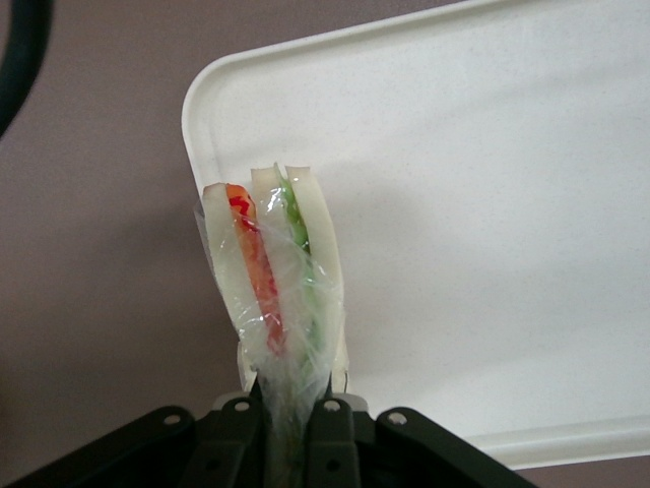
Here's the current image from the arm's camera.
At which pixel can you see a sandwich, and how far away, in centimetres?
(x=272, y=275), 14.4 cm
